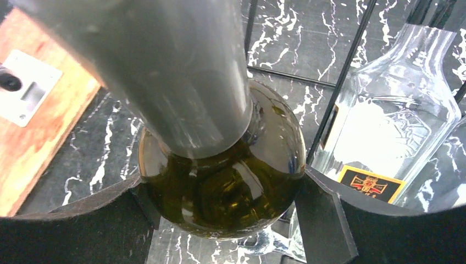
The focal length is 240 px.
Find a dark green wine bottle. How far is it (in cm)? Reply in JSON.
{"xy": [222, 194], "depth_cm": 9.0}
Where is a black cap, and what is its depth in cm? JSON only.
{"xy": [439, 14], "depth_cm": 14.2}
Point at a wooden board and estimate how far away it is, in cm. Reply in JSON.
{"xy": [31, 143], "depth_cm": 34.4}
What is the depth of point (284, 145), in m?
0.10
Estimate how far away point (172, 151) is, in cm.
8.5
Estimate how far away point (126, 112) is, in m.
0.36
